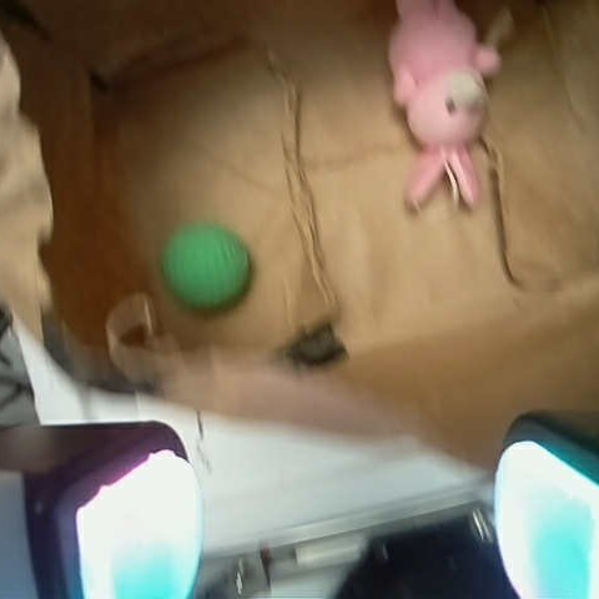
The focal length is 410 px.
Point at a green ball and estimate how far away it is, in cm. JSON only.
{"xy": [207, 266], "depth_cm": 20.2}
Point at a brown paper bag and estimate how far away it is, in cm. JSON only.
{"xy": [478, 313], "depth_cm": 23.0}
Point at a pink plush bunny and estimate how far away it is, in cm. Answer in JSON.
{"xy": [443, 100], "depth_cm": 19.9}
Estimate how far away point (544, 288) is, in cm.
22.8
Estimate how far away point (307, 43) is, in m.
0.224
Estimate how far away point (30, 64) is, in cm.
14.2
